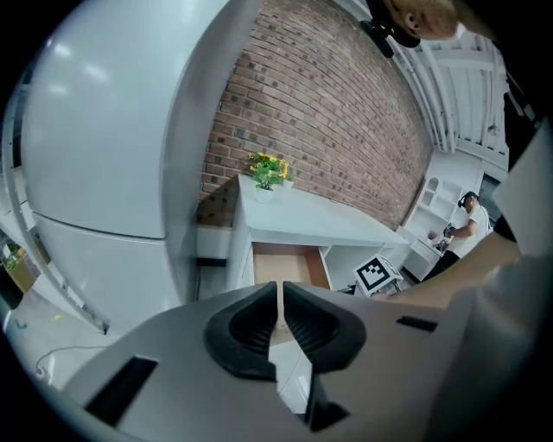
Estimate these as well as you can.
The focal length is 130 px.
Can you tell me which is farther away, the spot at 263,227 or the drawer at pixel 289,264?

drawer at pixel 289,264

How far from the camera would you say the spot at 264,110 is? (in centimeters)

60.7

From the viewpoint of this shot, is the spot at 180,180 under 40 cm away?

yes

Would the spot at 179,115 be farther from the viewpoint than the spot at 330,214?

no

